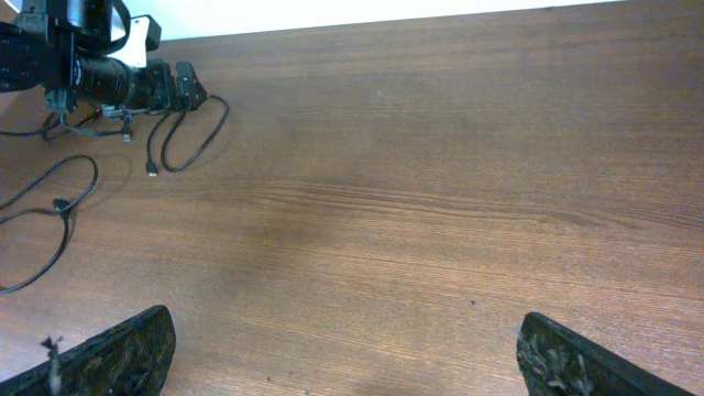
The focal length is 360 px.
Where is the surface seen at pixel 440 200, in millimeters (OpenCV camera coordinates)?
(123, 5, 477)

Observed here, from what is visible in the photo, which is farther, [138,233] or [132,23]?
[138,233]

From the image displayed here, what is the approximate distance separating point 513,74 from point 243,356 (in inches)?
22.16

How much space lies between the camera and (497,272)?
41.5 cm

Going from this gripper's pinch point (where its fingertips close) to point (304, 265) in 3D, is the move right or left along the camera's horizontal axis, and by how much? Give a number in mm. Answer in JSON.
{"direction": "left", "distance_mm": 59}

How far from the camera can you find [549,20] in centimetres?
60.3

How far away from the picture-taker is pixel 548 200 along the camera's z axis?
444mm

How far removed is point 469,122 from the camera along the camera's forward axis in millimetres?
532

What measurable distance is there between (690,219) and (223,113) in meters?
0.698

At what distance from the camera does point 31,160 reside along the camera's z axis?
2.385 feet

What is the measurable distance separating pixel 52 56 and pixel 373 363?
445 millimetres

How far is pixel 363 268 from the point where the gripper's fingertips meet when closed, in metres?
0.363

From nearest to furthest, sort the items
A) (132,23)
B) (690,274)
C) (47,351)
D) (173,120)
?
(690,274) < (132,23) < (47,351) < (173,120)

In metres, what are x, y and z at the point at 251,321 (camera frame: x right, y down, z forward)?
(-0.123, 0.158, 0.451)

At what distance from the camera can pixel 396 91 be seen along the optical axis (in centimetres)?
59.7

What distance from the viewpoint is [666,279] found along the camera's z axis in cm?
37.4

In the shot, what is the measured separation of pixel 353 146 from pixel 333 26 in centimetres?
31.9

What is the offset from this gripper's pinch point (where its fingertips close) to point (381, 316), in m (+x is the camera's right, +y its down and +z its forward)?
(0.038, 0.106, 0.325)

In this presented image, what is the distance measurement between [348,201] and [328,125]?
0.500 feet

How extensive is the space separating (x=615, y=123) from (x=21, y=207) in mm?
994

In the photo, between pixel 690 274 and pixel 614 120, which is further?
pixel 614 120

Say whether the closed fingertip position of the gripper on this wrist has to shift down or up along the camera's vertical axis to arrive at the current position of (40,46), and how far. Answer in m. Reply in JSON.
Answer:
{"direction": "up", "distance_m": 0.172}

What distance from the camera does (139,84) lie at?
43.7cm

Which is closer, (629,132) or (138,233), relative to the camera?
(629,132)

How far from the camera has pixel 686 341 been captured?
1.129ft

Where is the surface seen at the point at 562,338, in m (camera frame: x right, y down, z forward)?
(0.047, 0.031, 0.077)

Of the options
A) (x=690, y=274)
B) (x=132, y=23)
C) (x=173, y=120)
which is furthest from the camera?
(x=173, y=120)
